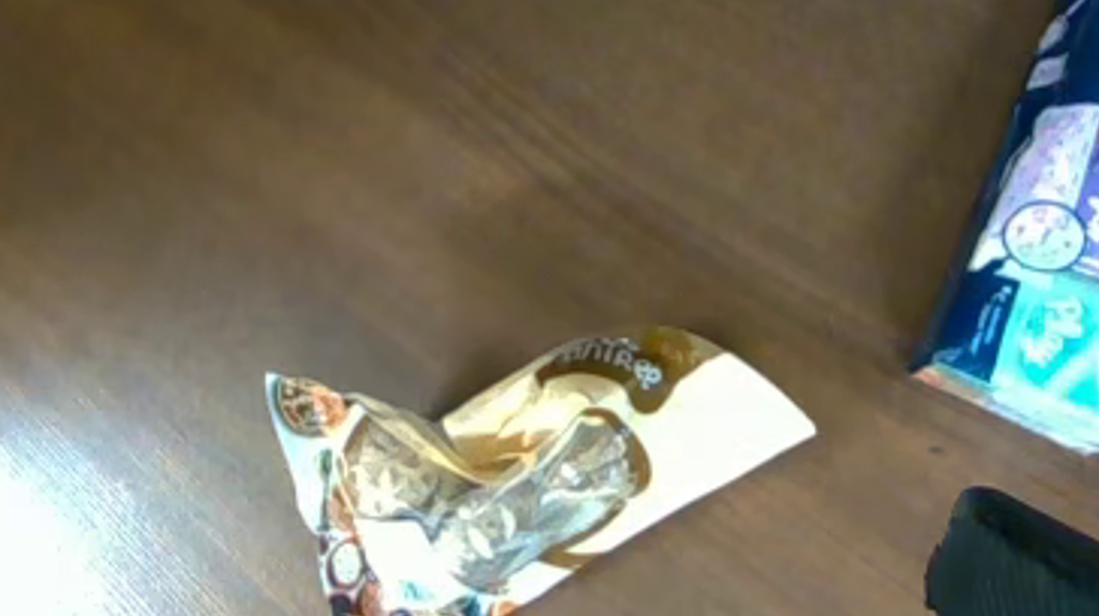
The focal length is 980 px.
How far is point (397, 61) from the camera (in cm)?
50.9
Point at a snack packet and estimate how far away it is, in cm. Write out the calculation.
Pixel: (457, 508)
Edges: (316, 537), (787, 395)
Apparent size = sqrt((787 - 316)^2 + (537 - 395)^2) = 492 px
True size: about 20.0 cm
Distance = focal length * true size / apparent size = 980 * 20.0 / 492 = 39.8 cm
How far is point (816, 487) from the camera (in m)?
0.406
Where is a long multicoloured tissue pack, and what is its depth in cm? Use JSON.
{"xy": [1055, 342], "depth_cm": 35.0}
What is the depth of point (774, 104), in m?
0.458
